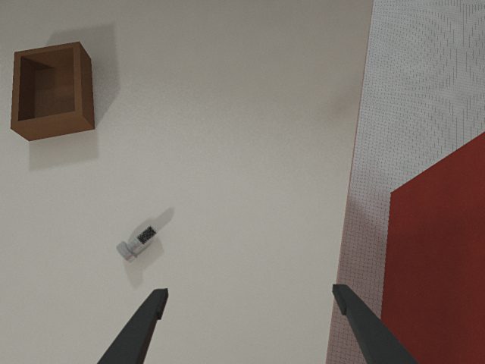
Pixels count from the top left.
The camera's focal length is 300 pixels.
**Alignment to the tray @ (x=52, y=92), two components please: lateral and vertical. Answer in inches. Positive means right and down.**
(-8, -4)

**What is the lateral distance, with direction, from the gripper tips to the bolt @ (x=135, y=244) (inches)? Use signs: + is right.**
-4

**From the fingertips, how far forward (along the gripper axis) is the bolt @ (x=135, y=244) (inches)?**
4

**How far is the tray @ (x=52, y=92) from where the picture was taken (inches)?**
13

